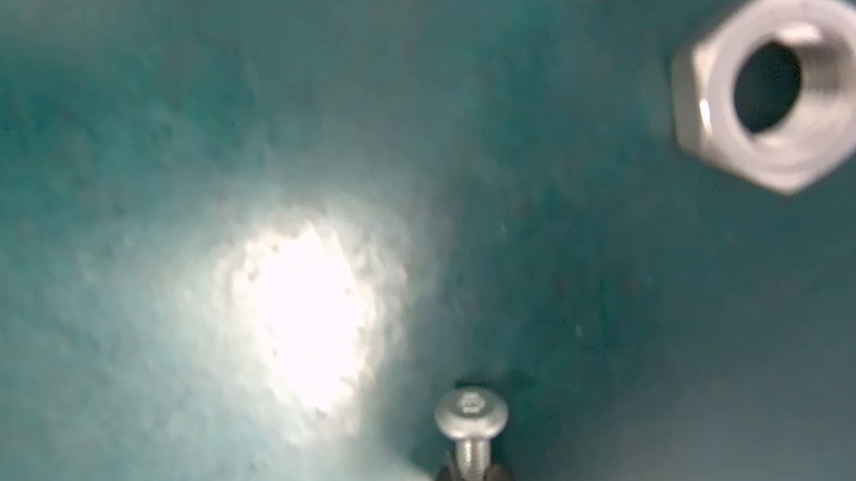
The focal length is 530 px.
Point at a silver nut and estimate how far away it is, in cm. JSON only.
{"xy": [795, 15], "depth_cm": 7.0}
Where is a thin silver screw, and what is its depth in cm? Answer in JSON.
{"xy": [471, 413], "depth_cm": 9.3}
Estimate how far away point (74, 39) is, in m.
0.09
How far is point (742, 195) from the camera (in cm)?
8.7
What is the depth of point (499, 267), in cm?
9.2
